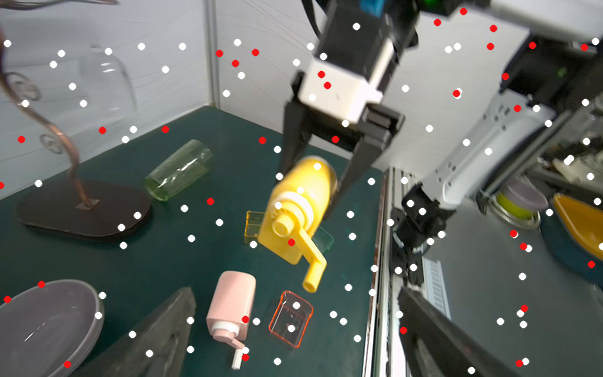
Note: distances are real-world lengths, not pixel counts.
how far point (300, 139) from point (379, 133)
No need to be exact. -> 7 cm
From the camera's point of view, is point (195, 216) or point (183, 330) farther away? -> Point (195, 216)
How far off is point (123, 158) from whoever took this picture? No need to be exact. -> 55 cm
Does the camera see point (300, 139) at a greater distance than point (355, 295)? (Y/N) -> N
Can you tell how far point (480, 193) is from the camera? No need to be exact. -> 67 cm
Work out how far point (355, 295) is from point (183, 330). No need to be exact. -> 38 cm
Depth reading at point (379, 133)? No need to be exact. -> 17 cm
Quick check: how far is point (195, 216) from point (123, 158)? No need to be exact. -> 27 cm
